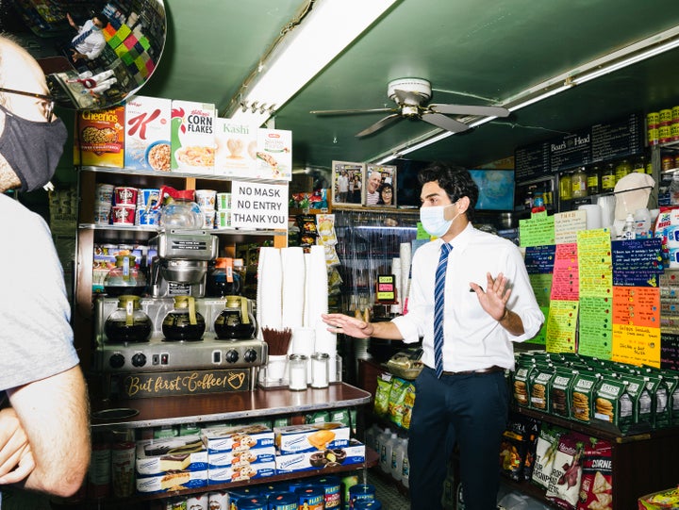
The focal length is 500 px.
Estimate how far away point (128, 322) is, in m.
2.582
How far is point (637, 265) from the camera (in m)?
2.604
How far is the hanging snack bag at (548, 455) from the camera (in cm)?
267.8
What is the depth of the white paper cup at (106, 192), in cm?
297.1
